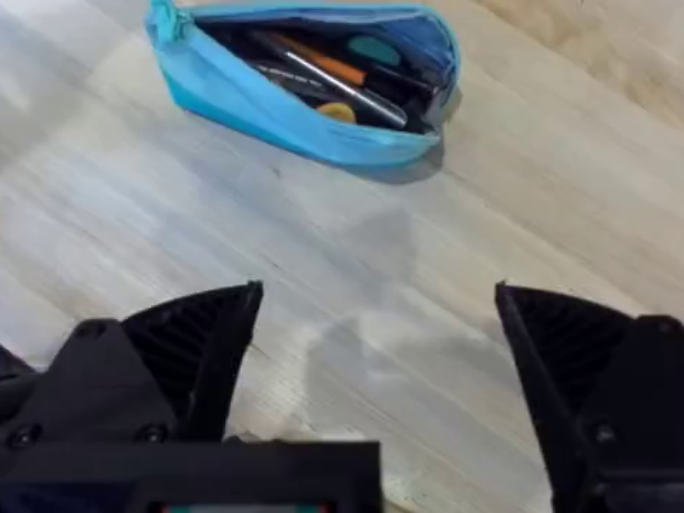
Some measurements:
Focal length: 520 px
How far back from the lens is the open bag at (285, 117) (inches)? Answer: 15.1
What depth does the camera see the point at (334, 76) at (inches)? Answer: 15.4
What is the direct line distance between the point at (292, 80) and the point at (445, 482) (inches)? Answer: 12.9
From where this photo was taken, how far away is the point at (292, 80) (inches)? Answer: 15.6
